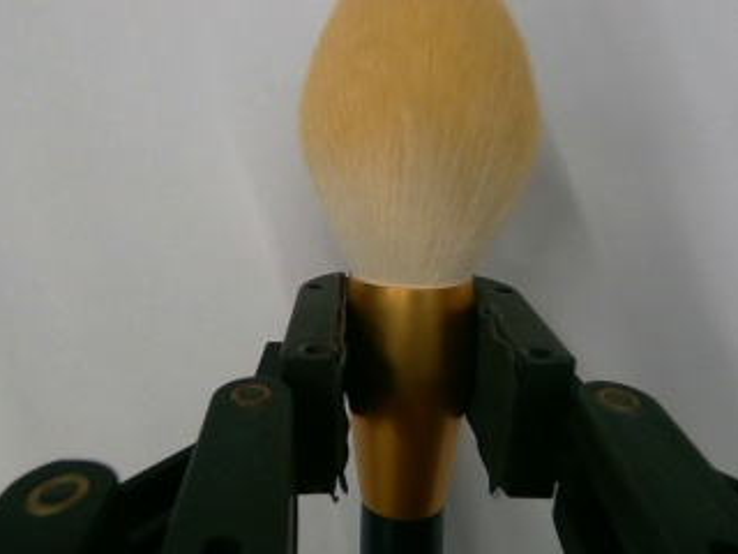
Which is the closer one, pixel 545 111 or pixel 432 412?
pixel 432 412

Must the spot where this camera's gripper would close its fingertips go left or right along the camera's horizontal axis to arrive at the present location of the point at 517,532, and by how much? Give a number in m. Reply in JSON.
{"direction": "right", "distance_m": 0.032}

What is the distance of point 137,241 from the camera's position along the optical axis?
0.127m

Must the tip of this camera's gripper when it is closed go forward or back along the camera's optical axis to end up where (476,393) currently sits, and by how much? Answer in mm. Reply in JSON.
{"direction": "back", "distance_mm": 25}

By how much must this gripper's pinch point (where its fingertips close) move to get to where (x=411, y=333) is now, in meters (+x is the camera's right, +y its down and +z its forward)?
(0.002, 0.003, -0.029)

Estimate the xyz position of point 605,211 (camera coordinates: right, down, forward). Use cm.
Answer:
(6.1, -1.7, 13.0)

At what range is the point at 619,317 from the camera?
0.129 meters

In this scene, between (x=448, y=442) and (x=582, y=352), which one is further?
(x=582, y=352)

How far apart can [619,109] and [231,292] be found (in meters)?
0.111

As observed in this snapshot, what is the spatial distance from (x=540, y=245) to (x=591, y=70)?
48mm

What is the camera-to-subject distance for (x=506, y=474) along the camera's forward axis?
0.241 feet

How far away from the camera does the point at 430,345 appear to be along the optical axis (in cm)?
8.4

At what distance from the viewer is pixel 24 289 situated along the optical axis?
4.95 inches

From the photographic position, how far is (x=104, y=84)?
129 mm

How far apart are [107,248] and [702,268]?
15.3 centimetres

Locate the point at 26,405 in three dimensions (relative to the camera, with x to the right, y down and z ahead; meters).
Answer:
(-0.087, 0.033, 0.124)

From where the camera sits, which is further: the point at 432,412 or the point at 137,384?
the point at 137,384

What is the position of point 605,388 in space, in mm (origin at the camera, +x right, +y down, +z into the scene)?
(33, 15, 70)

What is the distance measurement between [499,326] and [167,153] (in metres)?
0.096

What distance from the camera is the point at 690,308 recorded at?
129mm

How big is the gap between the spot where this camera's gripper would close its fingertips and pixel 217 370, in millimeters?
49

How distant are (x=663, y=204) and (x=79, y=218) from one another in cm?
15.1

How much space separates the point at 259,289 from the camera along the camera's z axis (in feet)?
0.417

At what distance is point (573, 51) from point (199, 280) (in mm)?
114

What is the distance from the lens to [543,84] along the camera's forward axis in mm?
131
